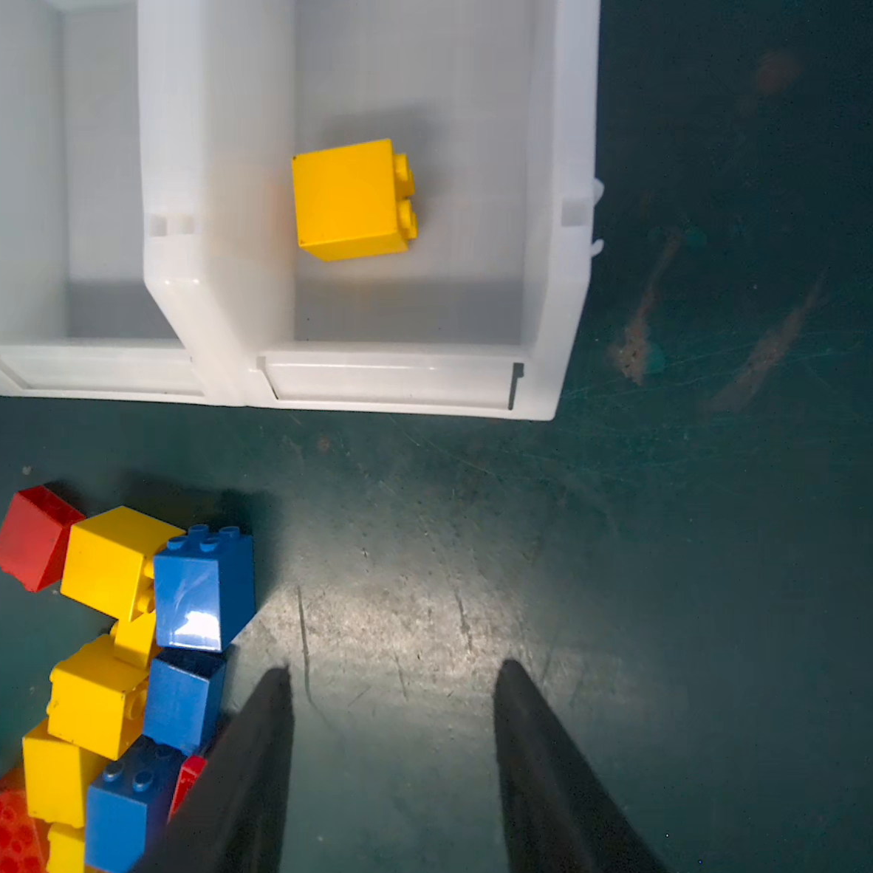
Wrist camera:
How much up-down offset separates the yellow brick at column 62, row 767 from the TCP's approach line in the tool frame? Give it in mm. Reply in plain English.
In tool coordinates, the vertical delta from the gripper's pointing axis to the yellow brick at column 62, row 767 is 160mm down.
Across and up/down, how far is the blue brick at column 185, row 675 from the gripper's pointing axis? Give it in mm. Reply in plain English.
To line the gripper up with the blue brick at column 185, row 675 in its own frame, it should move 92mm left and 123mm down.
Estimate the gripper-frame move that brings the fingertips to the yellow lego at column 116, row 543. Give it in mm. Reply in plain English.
In the gripper's own frame, the offset from the fingertips to the yellow lego at column 116, row 543 is 116mm left, 60mm down and 113mm forward.
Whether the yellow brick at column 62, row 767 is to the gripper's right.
no
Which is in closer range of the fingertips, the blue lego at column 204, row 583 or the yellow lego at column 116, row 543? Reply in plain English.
Checking the blue lego at column 204, row 583 against the yellow lego at column 116, row 543, the one nearer my gripper is the blue lego.
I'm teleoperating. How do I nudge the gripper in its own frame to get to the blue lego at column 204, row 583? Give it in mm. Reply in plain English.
The TCP reaches the blue lego at column 204, row 583 after a tool-frame translation of 73mm left, 68mm down and 99mm forward.
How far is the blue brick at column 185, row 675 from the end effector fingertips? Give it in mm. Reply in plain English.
From the fingertips, the distance to the blue brick at column 185, row 675 comes to 182mm.
